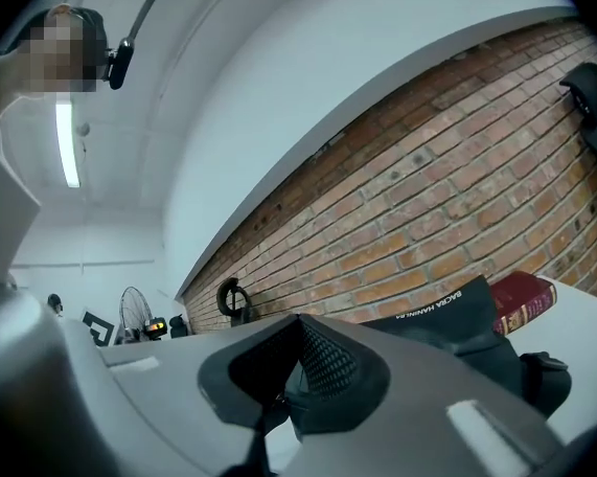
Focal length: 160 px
> Camera-to-point at (403, 204) range in centimetres? Leave out the unit.
39.0
> Which of these two is further from the camera: the point at (175, 243), the point at (243, 302)?
point at (175, 243)
> Give me the range from the camera to the point at (432, 219). Answer in centimetres. Leave out the unit.
34.2
> Distance between the point at (369, 287) and the point at (243, 302) please
Answer in centimetres. Leave out the unit.
73.7
> Is the point at (369, 287) or is the point at (217, 258) the farther one from the camera?
point at (217, 258)
> what is distance of the point at (340, 209) to the camera
Answer in centimetres. Leave out the unit.
51.5
> what's the real distance the point at (175, 243) to the point at (432, 219)
Answer in centimetres. Leave out the unit.
219.2
